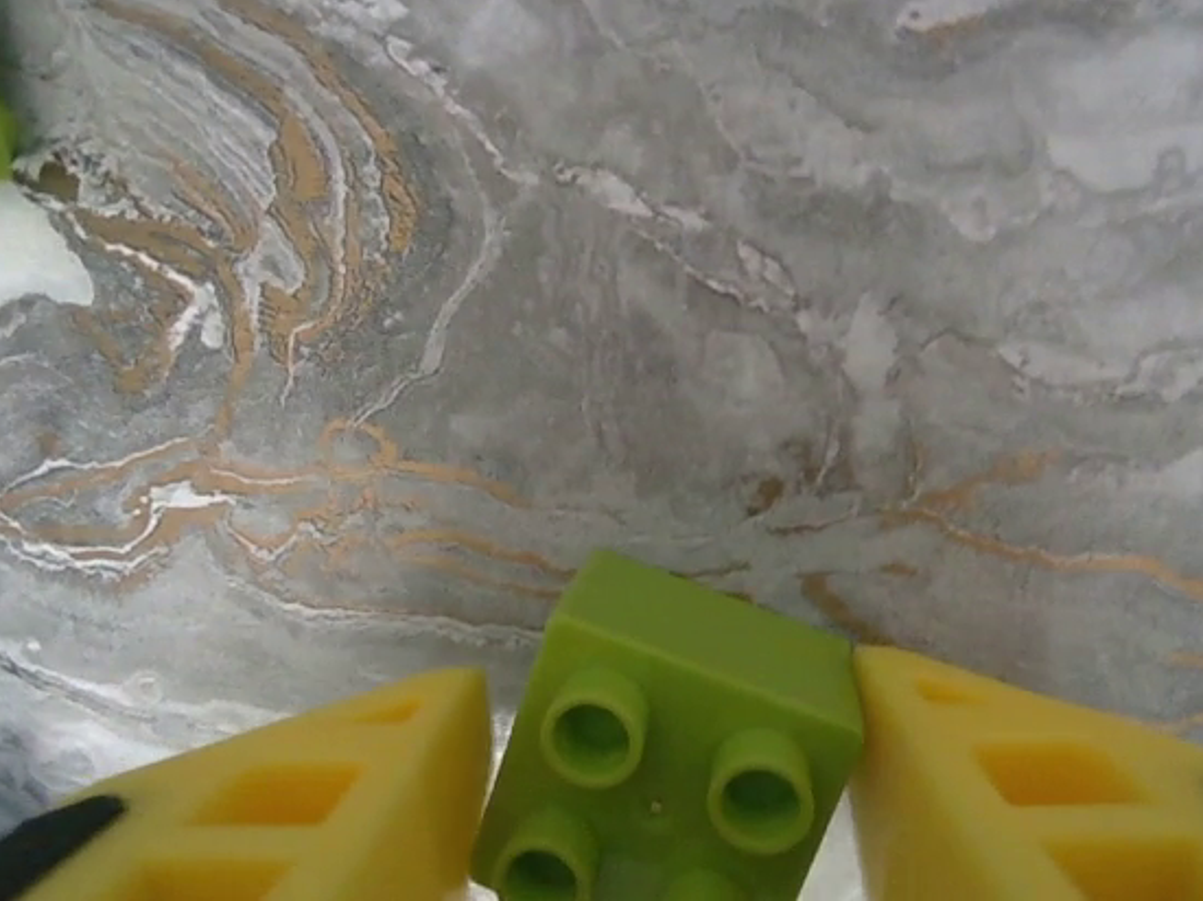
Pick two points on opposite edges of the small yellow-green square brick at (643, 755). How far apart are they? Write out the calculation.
Actual size ≈ 3.1 cm
Edge pixels: (519, 713), (830, 818)
Apparent size = √((830 - 519)² + (818 - 713)²) = 328 px
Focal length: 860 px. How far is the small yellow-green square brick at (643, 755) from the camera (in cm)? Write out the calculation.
Depth = focal length · actual size / apparent size = 860 · 3.1 / 328 = 8.1 cm
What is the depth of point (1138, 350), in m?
0.088
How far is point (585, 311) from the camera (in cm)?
9.5
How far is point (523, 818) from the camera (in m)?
0.082
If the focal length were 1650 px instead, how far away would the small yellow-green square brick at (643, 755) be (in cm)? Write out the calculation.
Depth = focal length · actual size / apparent size = 1650 · 3.1 / 328 = 15.6 cm
